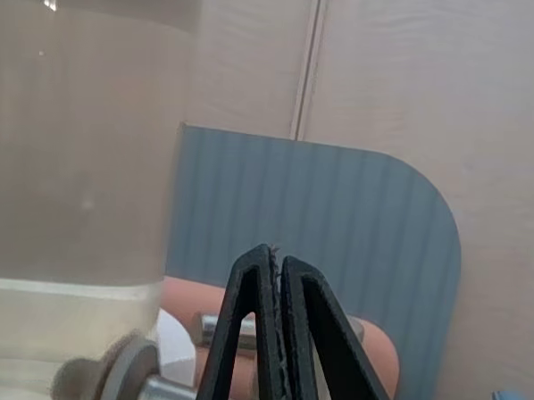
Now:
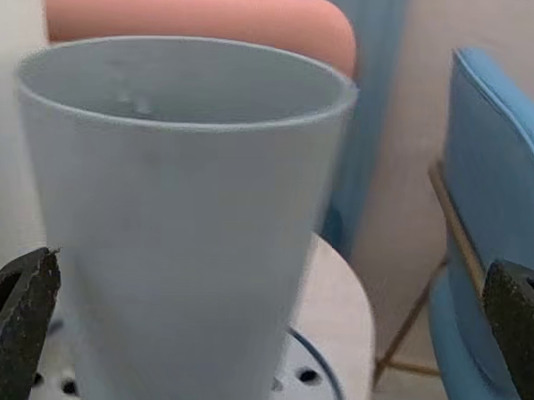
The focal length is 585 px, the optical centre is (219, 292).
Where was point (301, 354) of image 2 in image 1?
out of view
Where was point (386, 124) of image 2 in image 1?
out of view
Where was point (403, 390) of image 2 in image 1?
out of view
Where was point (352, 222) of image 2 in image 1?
out of view
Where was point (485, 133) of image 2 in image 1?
out of view
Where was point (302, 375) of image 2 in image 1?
out of view
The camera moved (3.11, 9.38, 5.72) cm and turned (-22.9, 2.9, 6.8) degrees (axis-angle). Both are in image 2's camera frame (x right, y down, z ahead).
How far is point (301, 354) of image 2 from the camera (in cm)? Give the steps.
In image 1: out of view, so can't triangulate
Estimated depth ≈ 25.2 cm
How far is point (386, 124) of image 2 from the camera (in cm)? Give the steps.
In image 1: out of view, so can't triangulate
Estimated depth ≈ 114.4 cm
